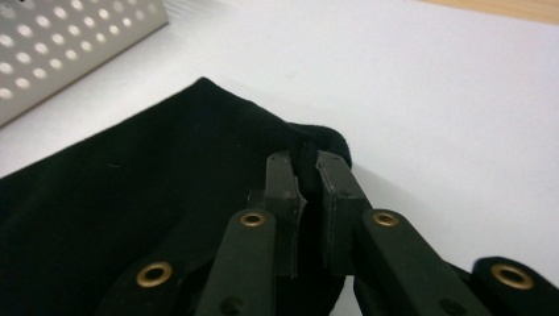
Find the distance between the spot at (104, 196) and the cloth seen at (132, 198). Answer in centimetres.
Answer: About 1.5 centimeters, straight-line.
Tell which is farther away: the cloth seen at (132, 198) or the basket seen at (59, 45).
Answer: The farther one is the basket.
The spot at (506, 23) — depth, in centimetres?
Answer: About 22.2 centimeters from the camera.
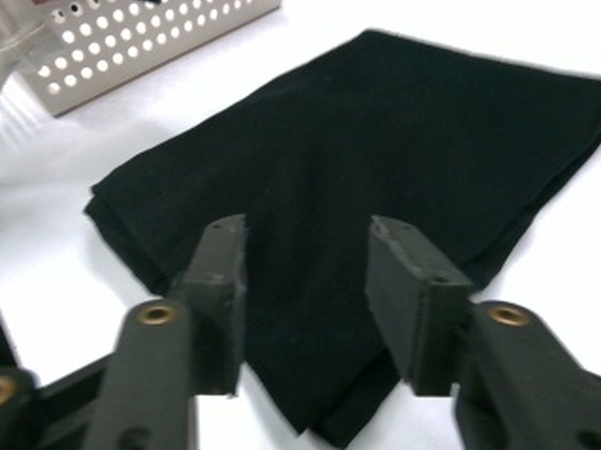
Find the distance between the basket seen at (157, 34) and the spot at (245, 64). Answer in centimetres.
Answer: About 8.7 centimeters, straight-line.
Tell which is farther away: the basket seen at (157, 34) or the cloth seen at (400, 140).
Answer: The farther one is the basket.
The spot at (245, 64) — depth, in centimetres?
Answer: About 35.6 centimeters from the camera.
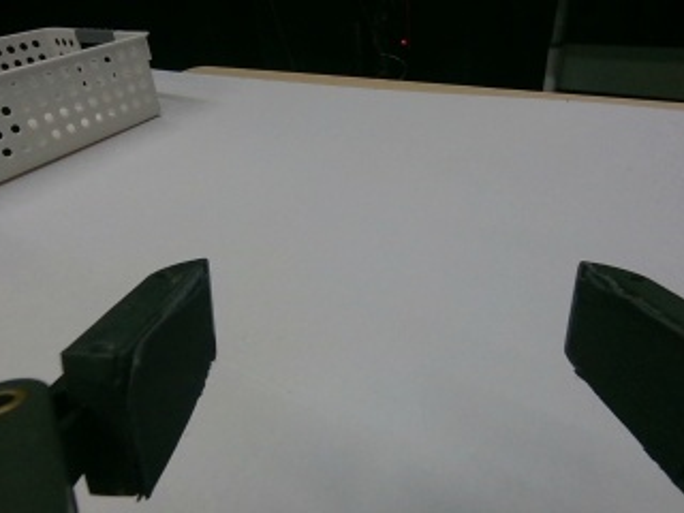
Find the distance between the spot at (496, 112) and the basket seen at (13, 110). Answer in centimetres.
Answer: About 42.2 centimeters, straight-line.
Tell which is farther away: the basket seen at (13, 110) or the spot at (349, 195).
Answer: The farther one is the basket seen at (13, 110).
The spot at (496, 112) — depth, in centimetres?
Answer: About 42.2 centimeters from the camera.
